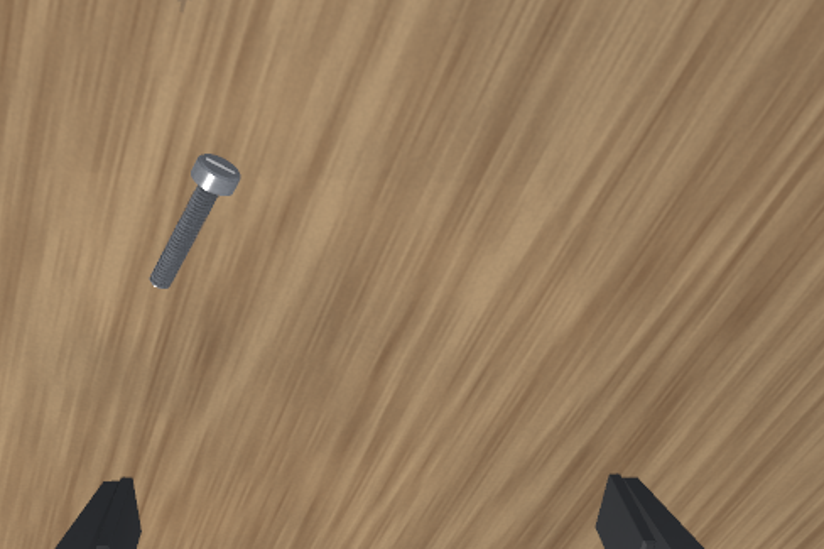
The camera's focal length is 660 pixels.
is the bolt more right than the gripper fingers no
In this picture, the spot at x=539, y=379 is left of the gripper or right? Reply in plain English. Right, no doubt.
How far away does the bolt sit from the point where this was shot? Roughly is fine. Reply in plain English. It's 11 cm away.
